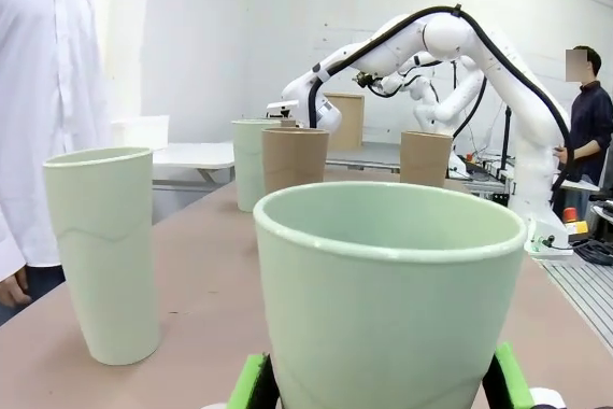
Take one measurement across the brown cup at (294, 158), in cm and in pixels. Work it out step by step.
True size ≈ 7.7 cm
Opposite edges: (263, 160), (326, 158)
Apparent size = √((326 - 263)² + (160 - 158)²) = 63 px
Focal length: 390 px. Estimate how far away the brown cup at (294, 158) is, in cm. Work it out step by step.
Depth = focal length · true size / apparent size = 390 · 7.7 / 63 = 47.7 cm
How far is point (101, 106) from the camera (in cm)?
69.7
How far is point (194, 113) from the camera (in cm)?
244.2
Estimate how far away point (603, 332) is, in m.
0.596
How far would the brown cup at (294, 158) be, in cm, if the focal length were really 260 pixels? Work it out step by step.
Depth = focal length · true size / apparent size = 260 · 7.7 / 63 = 31.8 cm
